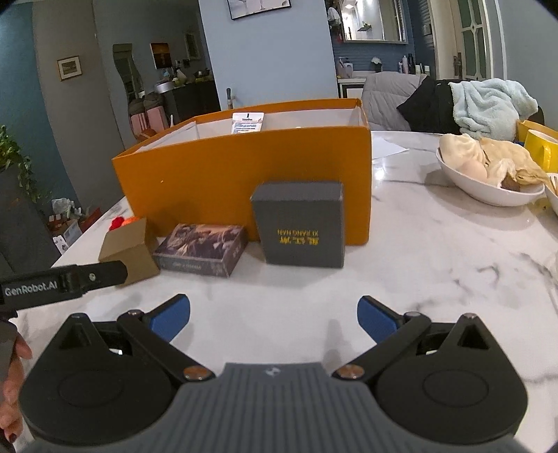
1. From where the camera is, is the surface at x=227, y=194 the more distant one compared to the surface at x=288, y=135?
yes
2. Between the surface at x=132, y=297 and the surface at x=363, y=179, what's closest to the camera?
The surface at x=363, y=179, by the look of it.
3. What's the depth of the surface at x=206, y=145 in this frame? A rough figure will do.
Approximately 21 centimetres.
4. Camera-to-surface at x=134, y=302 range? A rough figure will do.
22 centimetres or so.
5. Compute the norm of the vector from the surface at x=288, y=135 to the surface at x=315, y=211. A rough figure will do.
My estimate is 6 centimetres.
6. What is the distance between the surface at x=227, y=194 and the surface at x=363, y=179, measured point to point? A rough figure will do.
It comes to 13 centimetres.
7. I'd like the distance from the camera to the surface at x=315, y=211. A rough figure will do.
19 centimetres, roughly.
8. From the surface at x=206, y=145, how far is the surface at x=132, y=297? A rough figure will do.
~17 centimetres
